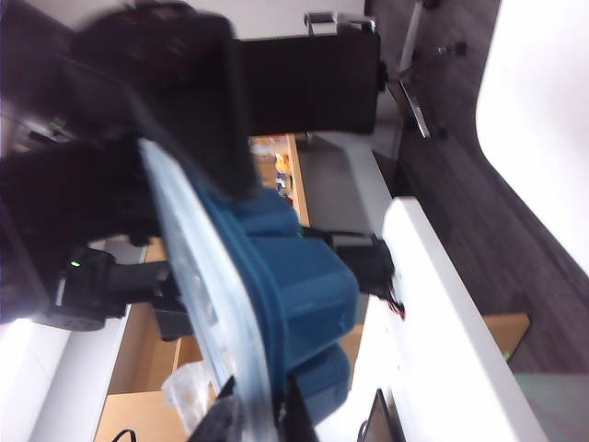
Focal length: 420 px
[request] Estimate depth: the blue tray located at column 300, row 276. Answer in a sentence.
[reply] The camera's distance to the blue tray located at column 300, row 276 comes out to 11 centimeters.
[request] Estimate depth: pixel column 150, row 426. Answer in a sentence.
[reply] The camera's distance to pixel column 150, row 426 comes out to 237 centimeters.
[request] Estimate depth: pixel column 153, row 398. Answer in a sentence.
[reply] The camera's distance to pixel column 153, row 398 comes out to 246 centimeters.
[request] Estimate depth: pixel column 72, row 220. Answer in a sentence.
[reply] The camera's distance to pixel column 72, row 220 comes out to 18 centimeters.
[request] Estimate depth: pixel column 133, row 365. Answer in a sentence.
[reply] The camera's distance to pixel column 133, row 365 comes out to 316 centimeters.
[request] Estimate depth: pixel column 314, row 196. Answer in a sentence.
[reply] The camera's distance to pixel column 314, row 196 comes out to 247 centimeters.
